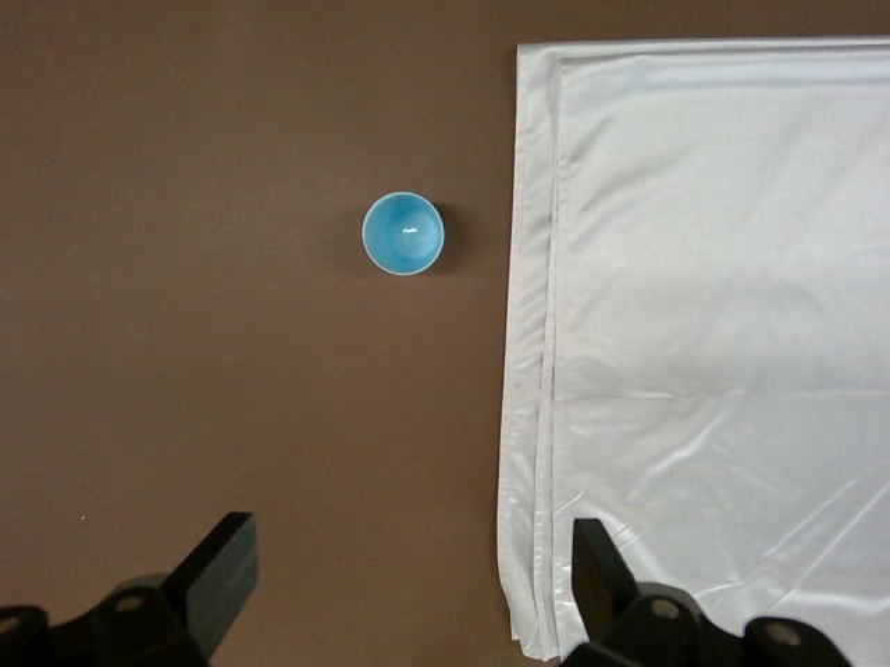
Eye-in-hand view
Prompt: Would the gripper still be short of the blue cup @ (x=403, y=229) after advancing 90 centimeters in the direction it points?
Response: no

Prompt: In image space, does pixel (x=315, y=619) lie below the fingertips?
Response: yes

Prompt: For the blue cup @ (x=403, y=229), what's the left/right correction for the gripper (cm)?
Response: 3.8 centimeters left

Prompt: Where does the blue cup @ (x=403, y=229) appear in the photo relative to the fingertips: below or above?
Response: above

